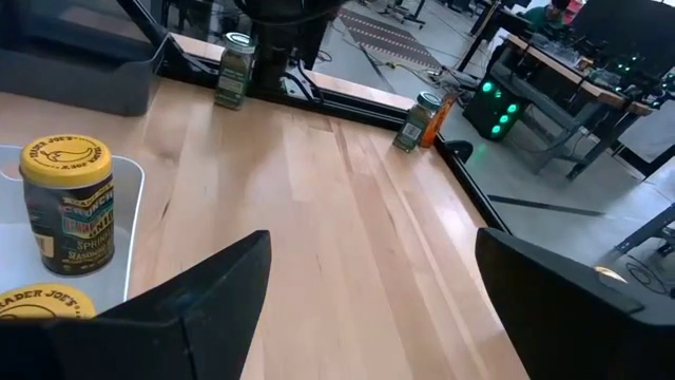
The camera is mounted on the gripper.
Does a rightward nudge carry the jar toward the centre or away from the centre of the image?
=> toward the centre
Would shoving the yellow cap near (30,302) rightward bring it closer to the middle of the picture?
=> yes
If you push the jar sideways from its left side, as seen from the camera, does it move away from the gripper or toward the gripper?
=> toward the gripper
